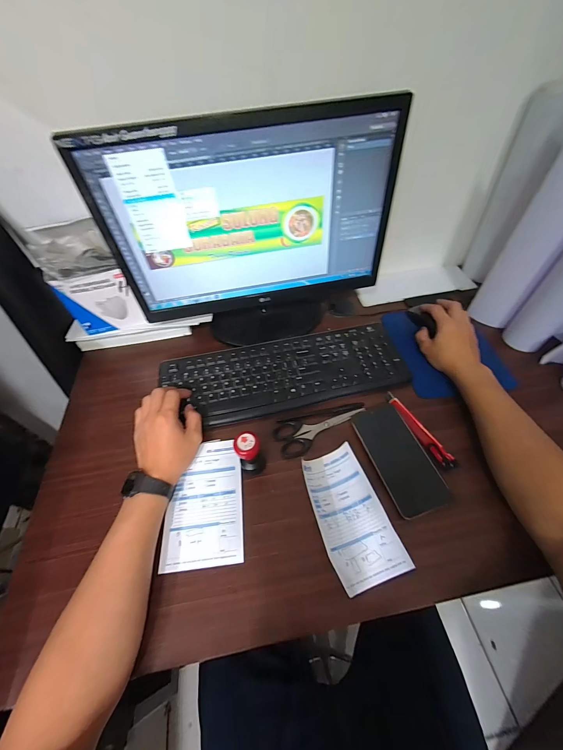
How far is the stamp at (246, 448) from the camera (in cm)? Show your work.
Opposite edges: (241, 433), (256, 469)
Physical size ≈ 5.5 cm
Size in the image = √((256 − 241)² + (469 − 433)²) = 39 px
Focal length ≈ 290 px
Depth = focal length × physical size ÷ size in the image = 290 × 5.5 ÷ 39 = 40.9 cm
